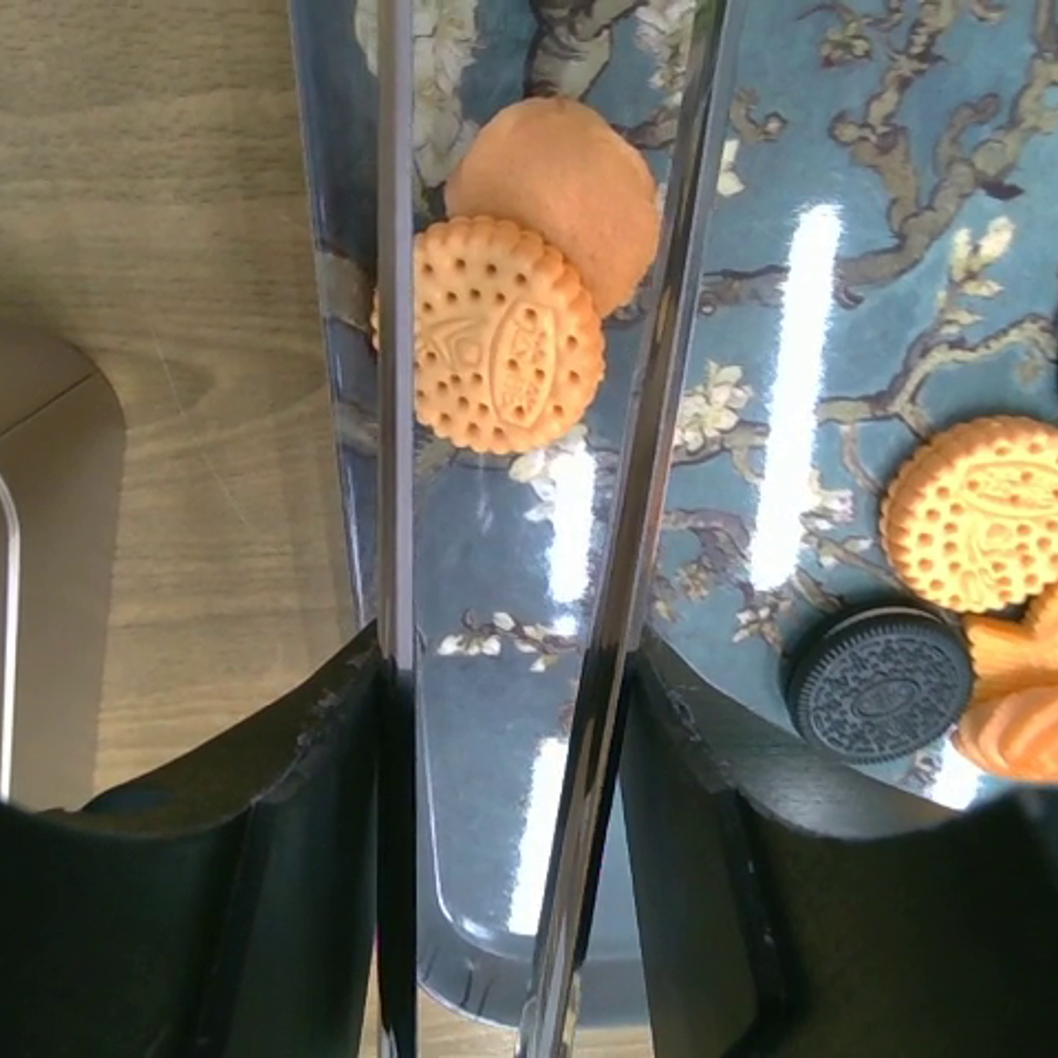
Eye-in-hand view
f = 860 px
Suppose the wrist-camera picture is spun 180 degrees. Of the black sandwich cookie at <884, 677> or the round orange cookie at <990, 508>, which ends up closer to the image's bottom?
the round orange cookie

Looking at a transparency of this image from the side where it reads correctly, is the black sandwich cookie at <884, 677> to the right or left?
right

